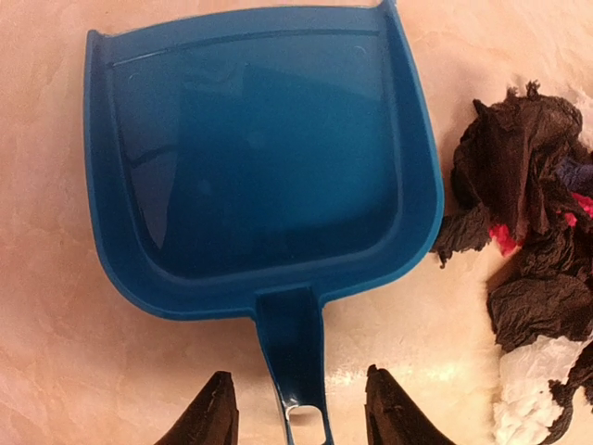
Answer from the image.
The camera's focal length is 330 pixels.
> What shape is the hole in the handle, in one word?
Oval
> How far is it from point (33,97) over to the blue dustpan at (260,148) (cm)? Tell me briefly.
Estimated: 10.9 centimetres.
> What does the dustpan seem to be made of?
Smooth, shiny plastic
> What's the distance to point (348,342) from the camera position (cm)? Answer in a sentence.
I'd estimate 12.4 centimetres.
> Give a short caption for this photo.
Blue dustpan beside crumpled dark material
